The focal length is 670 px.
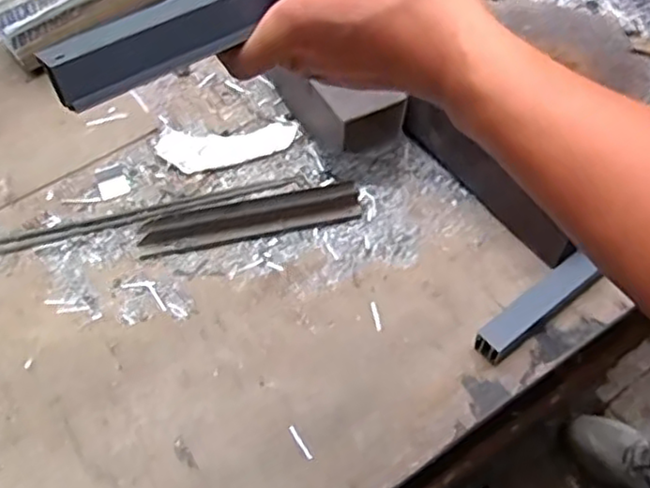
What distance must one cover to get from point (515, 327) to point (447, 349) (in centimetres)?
6.4

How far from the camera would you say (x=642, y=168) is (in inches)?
11.68

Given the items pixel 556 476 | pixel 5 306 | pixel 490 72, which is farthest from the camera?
pixel 556 476

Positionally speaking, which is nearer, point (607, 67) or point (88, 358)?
point (88, 358)

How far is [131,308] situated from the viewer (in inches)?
25.92

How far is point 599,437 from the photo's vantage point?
121.5 cm

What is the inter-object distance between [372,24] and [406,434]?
1.175 ft

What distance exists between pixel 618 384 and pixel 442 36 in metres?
1.160

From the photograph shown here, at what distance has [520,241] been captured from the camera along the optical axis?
68.8 centimetres

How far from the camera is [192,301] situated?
0.660 meters

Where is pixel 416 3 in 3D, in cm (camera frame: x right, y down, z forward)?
(4.5, -11.9, 33.5)

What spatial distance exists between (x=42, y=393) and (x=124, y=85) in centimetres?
36.4

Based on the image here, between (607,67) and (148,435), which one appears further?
(607,67)

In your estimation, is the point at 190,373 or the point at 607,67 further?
the point at 607,67

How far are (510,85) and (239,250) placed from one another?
1.373ft

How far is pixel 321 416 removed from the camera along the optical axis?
1.929 feet

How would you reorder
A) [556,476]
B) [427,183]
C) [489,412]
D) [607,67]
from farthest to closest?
[556,476] > [607,67] > [427,183] > [489,412]

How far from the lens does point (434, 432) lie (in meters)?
0.568

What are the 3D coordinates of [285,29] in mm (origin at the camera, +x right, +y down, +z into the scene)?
(-21, -114, 359)

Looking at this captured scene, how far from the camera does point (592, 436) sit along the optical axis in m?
1.219

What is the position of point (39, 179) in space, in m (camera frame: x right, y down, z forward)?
(-0.314, -0.071, 0.737)

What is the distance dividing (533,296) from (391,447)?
0.611 ft

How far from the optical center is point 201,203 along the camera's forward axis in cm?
72.7
